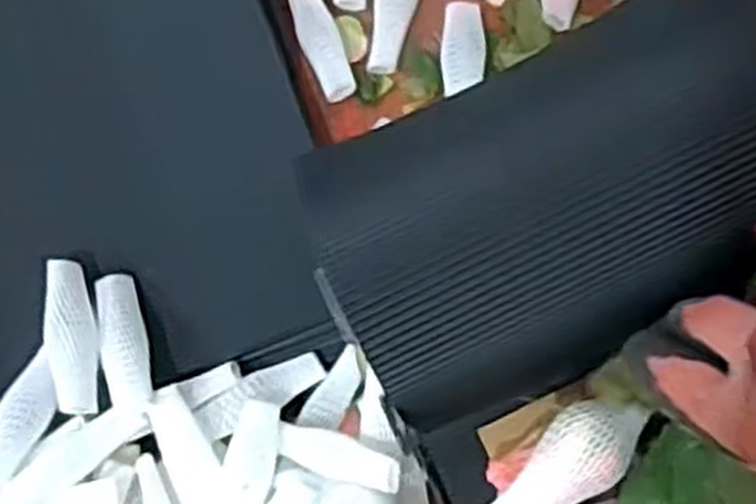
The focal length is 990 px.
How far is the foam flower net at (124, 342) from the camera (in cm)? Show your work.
Endpoints: (120, 273), (131, 408)
Physical span ≈ 7.1 cm
Span in pixels = √((131 − 120)² + (408 − 273)²) = 135 px
Distance = focal length × physical span / span in pixels = 990 × 7.1 / 135 = 52.1 cm
